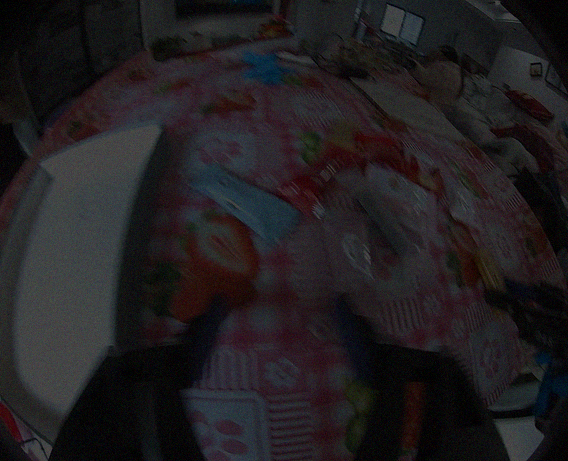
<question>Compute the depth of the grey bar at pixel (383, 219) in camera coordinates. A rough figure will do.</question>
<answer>161 mm</answer>
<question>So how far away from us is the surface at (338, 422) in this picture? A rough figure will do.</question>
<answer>98 mm</answer>
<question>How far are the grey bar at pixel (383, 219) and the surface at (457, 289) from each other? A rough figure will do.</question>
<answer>104 mm</answer>
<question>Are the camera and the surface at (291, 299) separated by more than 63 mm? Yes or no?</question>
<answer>Yes</answer>
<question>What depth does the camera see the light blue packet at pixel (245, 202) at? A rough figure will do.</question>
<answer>159 mm</answer>
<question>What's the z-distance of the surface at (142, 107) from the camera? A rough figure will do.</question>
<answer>257 mm</answer>
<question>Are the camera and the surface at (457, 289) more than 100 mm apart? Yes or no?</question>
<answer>Yes</answer>
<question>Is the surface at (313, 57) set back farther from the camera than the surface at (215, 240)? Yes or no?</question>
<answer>Yes</answer>
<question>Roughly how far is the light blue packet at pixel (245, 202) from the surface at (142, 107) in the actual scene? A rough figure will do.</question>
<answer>294 mm</answer>
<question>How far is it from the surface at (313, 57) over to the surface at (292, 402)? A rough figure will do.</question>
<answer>637 mm</answer>
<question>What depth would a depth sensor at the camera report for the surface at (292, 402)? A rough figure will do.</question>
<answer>105 mm</answer>
